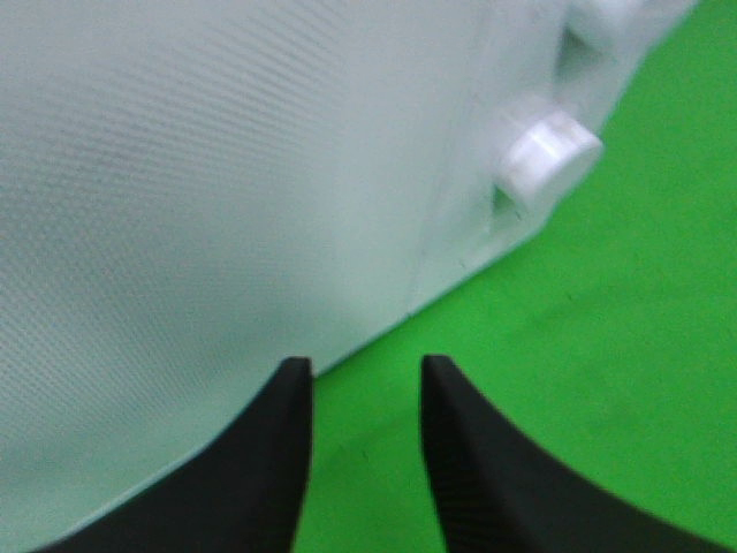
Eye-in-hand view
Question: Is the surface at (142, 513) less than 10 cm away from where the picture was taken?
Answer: Yes.

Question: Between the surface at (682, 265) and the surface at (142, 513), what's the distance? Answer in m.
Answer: They're about 0.29 m apart.

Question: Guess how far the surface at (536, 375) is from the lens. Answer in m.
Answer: Looks like 0.26 m.

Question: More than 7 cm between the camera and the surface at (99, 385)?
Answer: Yes.

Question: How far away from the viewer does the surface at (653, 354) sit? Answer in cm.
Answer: About 27 cm.

